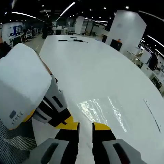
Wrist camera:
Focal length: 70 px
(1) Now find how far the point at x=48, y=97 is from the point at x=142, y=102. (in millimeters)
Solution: 477
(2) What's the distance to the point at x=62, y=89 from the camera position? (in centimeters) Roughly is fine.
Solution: 27
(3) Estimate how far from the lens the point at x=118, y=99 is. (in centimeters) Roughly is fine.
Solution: 30
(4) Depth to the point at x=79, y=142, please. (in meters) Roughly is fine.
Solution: 0.15
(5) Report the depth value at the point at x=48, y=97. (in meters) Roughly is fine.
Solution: 0.10
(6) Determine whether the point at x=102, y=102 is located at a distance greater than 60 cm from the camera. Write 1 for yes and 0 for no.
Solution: 0
